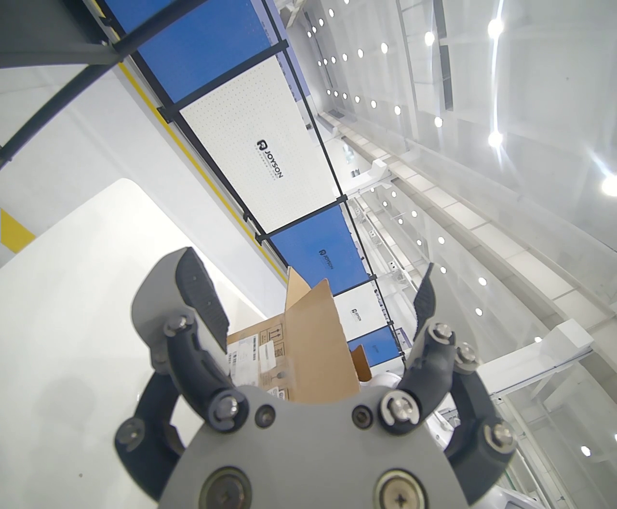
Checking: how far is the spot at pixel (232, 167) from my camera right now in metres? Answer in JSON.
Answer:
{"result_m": 2.27}
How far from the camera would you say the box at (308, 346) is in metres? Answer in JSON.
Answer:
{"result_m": 0.37}
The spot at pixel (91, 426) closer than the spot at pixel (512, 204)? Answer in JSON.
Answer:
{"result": true}
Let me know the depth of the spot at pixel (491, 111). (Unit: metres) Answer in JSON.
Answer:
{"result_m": 6.68}
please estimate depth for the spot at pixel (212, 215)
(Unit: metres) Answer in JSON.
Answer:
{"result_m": 2.04}
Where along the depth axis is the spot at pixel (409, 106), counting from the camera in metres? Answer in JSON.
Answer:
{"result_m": 9.70}
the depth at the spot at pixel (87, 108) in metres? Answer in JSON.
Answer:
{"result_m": 1.14}
